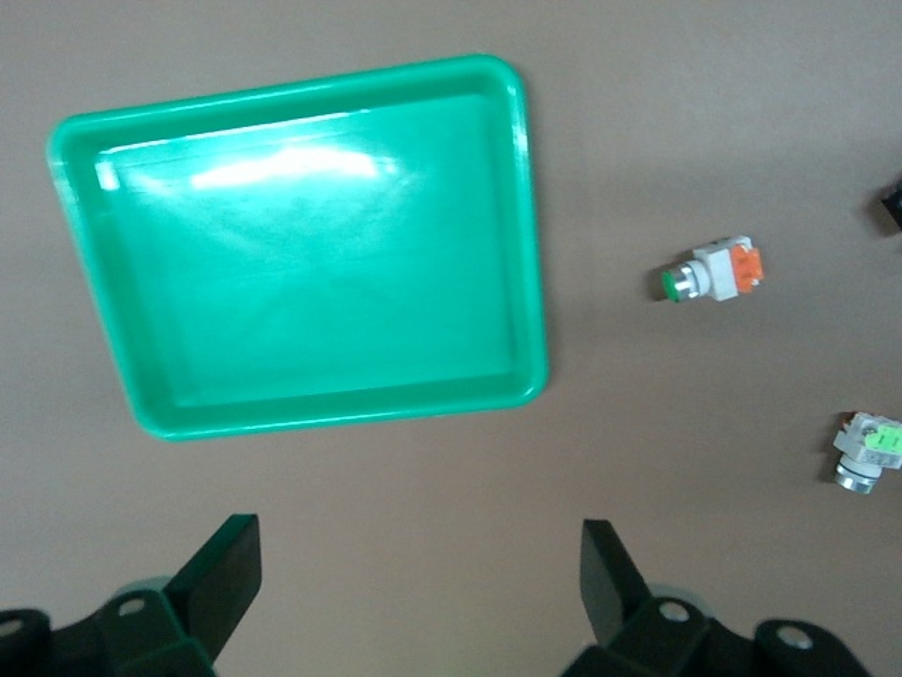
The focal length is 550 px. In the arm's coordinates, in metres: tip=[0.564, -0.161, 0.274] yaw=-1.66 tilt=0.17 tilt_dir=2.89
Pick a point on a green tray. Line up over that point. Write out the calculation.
Green tray: pixel (307, 253)
Spot straight below the gripper: (451, 334)
Gap right in the picture ≈ -0.109 m
Gap up in the picture ≈ 0.067 m
Picture right, in the arm's axes = (cos(yaw), sin(yaw)) = (cos(-1.66), sin(-1.66)) = (-0.089, -0.996)
Picture up, in the arm's axes = (-sin(yaw), cos(yaw)) = (0.996, -0.089)
Move = gap right · picture right + gap up · picture up = -0.109 · (-0.089, -0.996) + 0.067 · (0.996, -0.089) = (0.076, 0.103) m
Goal = tip + move = (0.564, -0.161) + (0.076, 0.103) = (0.640, -0.058) m
Length of the move = √(0.076² + 0.103²) = 0.128 m
Lined up already (within 0.02 m)? 0.128 ≥ 0.02, so no
